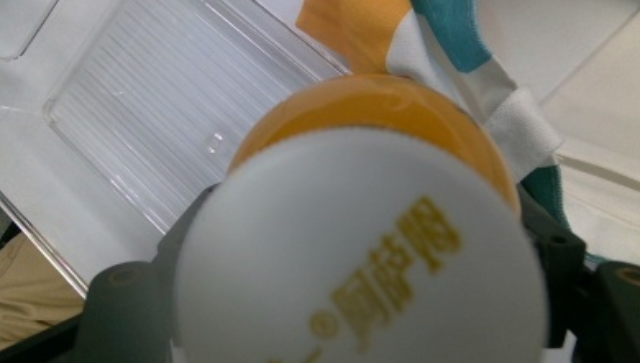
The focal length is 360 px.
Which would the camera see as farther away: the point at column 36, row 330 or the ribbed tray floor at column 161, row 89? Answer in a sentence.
Between the point at column 36, row 330 and the ribbed tray floor at column 161, row 89, the greater distance from the camera belongs to the point at column 36, row 330.

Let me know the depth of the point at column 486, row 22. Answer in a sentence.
From the lens, the point at column 486, row 22 is about 202 millimetres away.

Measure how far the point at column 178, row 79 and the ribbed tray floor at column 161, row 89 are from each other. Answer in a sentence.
The segment joining the point at column 178, row 79 and the ribbed tray floor at column 161, row 89 has a length of 14 millimetres.

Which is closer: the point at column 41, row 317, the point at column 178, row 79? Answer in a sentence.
The nearer to the camera, of the point at column 41, row 317 and the point at column 178, row 79, is the point at column 178, row 79.

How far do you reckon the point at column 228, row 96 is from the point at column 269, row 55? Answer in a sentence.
Measured point to point, the point at column 228, row 96 and the point at column 269, row 55 are 38 millimetres apart.

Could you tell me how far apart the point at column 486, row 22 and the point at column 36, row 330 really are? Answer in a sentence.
As the crow flies, the point at column 486, row 22 to the point at column 36, row 330 is 493 millimetres.

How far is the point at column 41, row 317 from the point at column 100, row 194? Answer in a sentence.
The point at column 41, row 317 and the point at column 100, row 194 sit about 213 millimetres from each other.

